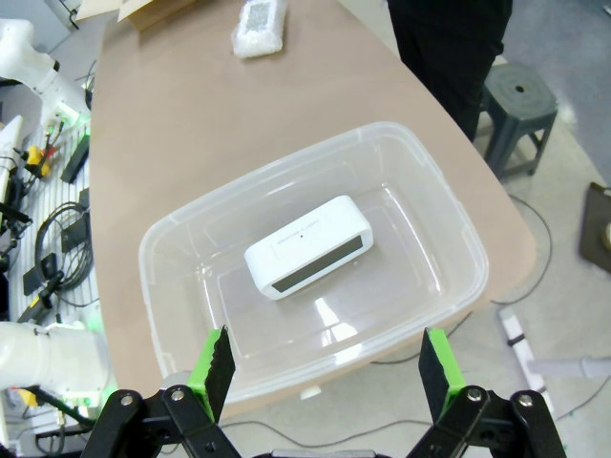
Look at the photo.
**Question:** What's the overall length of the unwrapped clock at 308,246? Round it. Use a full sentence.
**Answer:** The longest visible dimension of the unwrapped clock at 308,246 is 5 inches.

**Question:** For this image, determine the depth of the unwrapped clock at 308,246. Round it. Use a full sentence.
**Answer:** The depth at the unwrapped clock at 308,246 is 14 inches.

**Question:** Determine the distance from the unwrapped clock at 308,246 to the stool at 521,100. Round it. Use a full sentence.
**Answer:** The distance of the unwrapped clock at 308,246 from the stool at 521,100 is about 42 inches.

